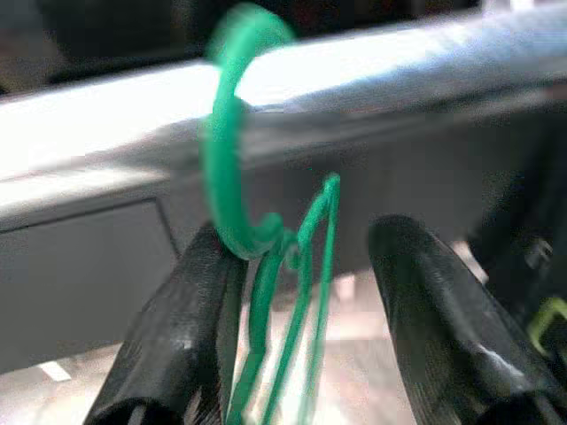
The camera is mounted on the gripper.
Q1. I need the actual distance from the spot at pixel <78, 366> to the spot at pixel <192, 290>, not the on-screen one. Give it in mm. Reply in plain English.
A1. As the crow flies, the spot at pixel <78, 366> to the spot at pixel <192, 290> is 1034 mm.

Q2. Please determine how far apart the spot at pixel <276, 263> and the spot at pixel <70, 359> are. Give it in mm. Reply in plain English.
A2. The real-world distance between the spot at pixel <276, 263> and the spot at pixel <70, 359> is approximately 995 mm.

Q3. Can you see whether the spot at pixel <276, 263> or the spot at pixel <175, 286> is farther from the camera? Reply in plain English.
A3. Of the spot at pixel <276, 263> and the spot at pixel <175, 286>, the one sitting further away is the spot at pixel <276, 263>.

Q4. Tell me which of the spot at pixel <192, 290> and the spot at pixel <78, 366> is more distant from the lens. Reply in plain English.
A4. Seen from the camera, of the spot at pixel <192, 290> and the spot at pixel <78, 366> the further one is the spot at pixel <78, 366>.

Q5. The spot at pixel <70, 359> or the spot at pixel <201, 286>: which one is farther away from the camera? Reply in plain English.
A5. Checking the spot at pixel <70, 359> against the spot at pixel <201, 286>, the farther from the camera turns out to be the spot at pixel <70, 359>.

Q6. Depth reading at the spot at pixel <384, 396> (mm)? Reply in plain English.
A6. The picture puts the spot at pixel <384, 396> at a depth of 793 mm.

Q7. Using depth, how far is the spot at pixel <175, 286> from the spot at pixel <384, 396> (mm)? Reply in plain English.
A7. As the crow flies, the spot at pixel <175, 286> to the spot at pixel <384, 396> is 863 mm.

